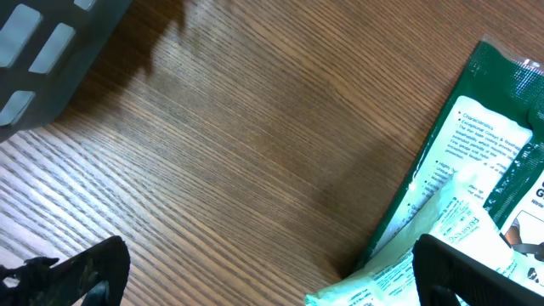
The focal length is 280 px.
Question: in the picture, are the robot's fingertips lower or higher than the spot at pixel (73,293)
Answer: higher

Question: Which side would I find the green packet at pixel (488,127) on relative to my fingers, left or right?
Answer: right

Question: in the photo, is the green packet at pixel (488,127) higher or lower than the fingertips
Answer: higher

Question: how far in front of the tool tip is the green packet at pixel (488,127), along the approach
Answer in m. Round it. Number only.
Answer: 0.10

